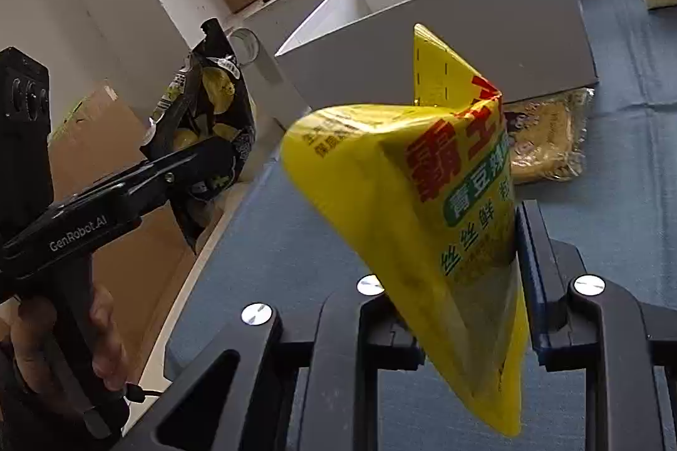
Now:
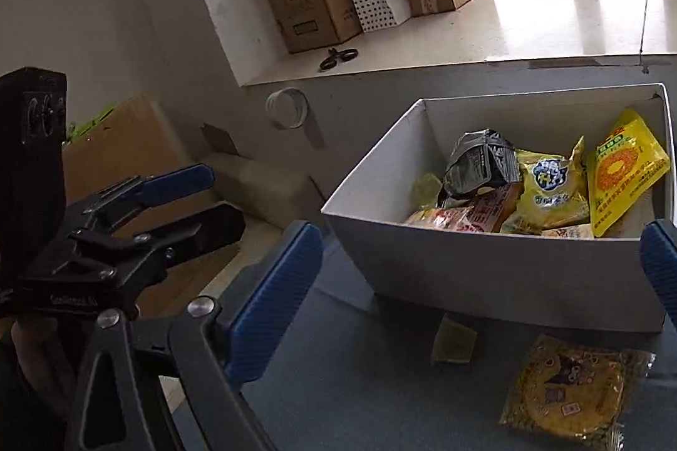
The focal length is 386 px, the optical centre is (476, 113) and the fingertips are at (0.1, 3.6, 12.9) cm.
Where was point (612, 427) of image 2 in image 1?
[569, 154]
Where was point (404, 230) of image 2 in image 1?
[340, 34]
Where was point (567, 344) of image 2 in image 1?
[510, 104]
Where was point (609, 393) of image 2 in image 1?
[557, 126]
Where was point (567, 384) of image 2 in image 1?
[516, 131]
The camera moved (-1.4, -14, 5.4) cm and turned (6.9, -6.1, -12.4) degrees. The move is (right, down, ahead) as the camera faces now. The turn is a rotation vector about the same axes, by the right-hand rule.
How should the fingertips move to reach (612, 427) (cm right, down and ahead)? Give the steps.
Match in image 1: (569, 154)
Lens distortion: too large to triangulate
Depth ≈ 18.6 cm
Right of the camera ≈ 9.3 cm
Down from the camera ≈ 21.5 cm
Offset = (right, down, depth) - fingertips = (9.3, 21.5, 18.6) - (0.1, 3.6, 12.9) = (9.2, 17.9, 5.7) cm
Between the fingers? no
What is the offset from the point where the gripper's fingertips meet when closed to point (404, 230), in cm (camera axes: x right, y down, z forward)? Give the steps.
Match in image 1: (340, 34)
Lens distortion: too large to triangulate
Depth ≈ 27.7 cm
Right of the camera ≈ -5.4 cm
Down from the camera ≈ 8.7 cm
Offset = (right, down, depth) - fingertips = (-5.4, 8.7, 27.7) - (0.1, 3.6, 12.9) = (-5.5, 5.1, 14.8) cm
Between the fingers? no
